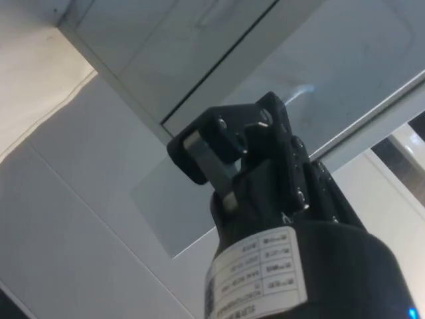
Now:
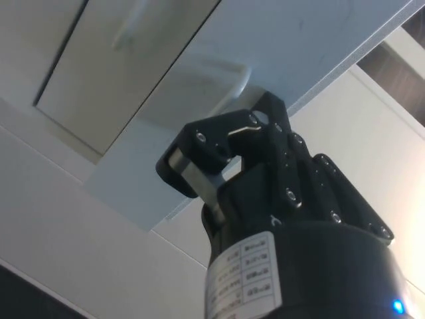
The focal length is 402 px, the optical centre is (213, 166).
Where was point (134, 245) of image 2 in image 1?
[152, 308]
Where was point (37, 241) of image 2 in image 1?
[60, 288]
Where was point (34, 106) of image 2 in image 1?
[162, 123]
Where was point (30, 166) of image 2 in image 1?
[74, 213]
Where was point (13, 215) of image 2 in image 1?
[45, 258]
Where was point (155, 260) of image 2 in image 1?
out of view
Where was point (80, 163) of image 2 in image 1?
[119, 217]
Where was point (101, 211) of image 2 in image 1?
[128, 267]
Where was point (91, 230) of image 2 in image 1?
[115, 286]
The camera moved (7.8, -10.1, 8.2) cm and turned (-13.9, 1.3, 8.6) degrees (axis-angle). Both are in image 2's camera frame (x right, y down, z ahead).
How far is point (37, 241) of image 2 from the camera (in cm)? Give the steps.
Same point in image 1: (60, 288)
Lens distortion: small
Corrected for the turn = (60, 288) rotated by (13.9, -1.3, -8.6) degrees = (69, 209)
Disparity in x = 69 - 37 = 32 px
Pixels from centre = 69 - 213 = -144 px
Depth = (focal length · move right - pixels from centre · move ahead) / disparity = (402 · 7.8 - (-144) · 8.2) / 32 = (3135.6 - (-1180.8)) / 32 = 4316.4 / 32 = 134.9 cm
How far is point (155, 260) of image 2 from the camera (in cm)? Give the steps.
Same point in image 1: out of view, so can't triangulate
Estimated depth ≈ 137.6 cm
